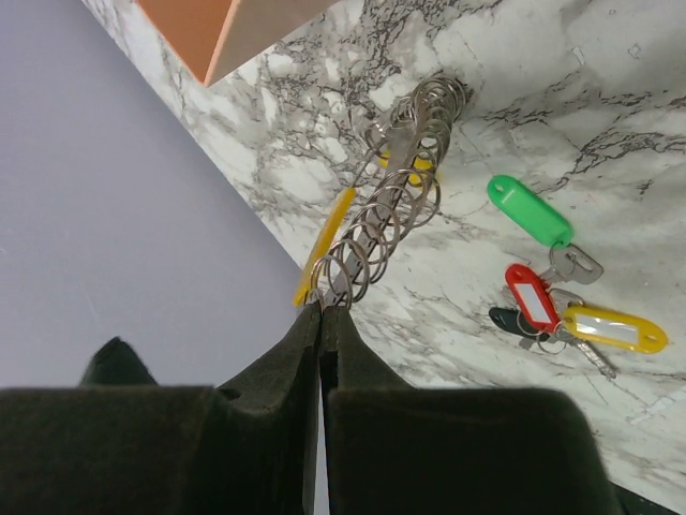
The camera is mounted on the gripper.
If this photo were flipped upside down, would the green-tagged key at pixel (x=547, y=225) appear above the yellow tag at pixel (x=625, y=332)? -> No.
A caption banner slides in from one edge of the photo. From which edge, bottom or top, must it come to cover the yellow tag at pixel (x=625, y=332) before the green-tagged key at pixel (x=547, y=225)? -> Bottom.
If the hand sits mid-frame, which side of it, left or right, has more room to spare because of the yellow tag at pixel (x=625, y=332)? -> Left.
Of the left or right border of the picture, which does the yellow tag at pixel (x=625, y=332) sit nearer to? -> Right.
